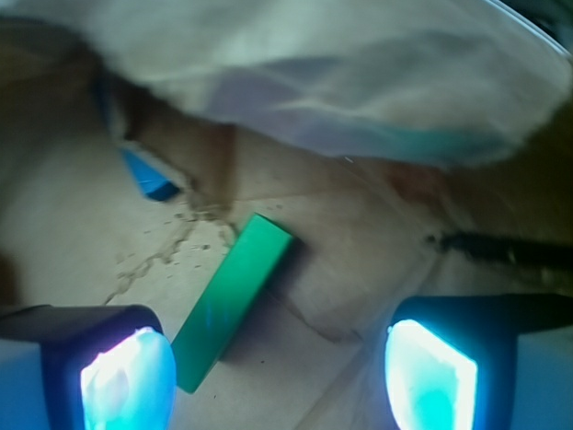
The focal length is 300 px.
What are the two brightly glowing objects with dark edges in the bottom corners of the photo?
They are the fingers of the gripper.

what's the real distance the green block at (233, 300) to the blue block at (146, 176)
6.5 centimetres

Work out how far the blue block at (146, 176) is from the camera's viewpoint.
12.2 centimetres

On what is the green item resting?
On a brownish, creased surface

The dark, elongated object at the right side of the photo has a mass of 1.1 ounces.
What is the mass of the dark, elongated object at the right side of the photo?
1.1 ounces

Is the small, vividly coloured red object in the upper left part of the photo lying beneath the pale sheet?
The small, vividly coloured object in the upper left is blue rather than red, and its coloured end is not covered by the pale sheet.

